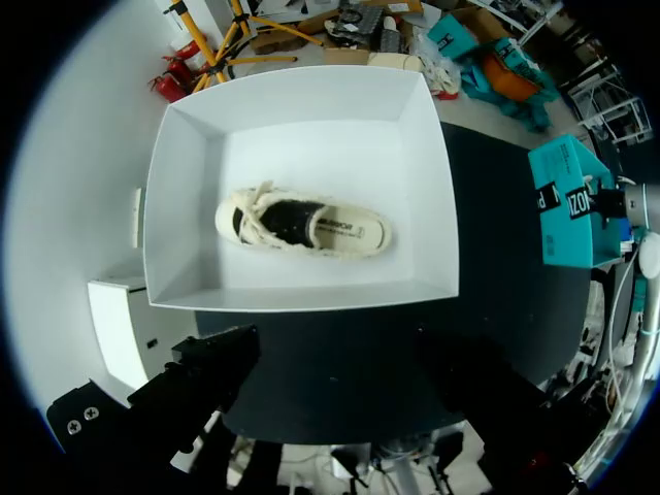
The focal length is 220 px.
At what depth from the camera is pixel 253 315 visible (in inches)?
13.49

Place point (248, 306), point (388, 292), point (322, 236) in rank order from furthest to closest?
point (322, 236) > point (388, 292) > point (248, 306)

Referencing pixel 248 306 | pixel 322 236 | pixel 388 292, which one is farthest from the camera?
pixel 322 236

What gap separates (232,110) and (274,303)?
0.307m

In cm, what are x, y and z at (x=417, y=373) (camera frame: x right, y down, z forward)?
(15.4, 22.9, 34.8)

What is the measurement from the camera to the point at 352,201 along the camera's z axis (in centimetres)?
34.2

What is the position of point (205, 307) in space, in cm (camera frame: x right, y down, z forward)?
(-14.3, 6.0, 20.4)

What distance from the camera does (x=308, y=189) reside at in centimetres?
34.0

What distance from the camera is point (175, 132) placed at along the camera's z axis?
9.19 inches

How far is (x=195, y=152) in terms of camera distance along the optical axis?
0.985ft

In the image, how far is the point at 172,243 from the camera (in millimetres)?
261

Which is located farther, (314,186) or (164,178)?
(314,186)

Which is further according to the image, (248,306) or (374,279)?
(374,279)

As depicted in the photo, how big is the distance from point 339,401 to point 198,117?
56.9 centimetres

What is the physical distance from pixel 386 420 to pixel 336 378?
161 mm

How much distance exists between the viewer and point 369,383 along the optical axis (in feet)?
1.138

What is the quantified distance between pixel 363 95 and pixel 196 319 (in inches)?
19.09

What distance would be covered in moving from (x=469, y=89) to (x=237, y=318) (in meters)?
2.019

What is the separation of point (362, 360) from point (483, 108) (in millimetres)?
1942

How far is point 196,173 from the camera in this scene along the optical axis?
0.315 meters

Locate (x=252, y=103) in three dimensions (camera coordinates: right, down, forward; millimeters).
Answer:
(-130, -233, 262)

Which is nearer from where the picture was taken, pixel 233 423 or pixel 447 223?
pixel 447 223

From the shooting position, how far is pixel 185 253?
29.4 cm
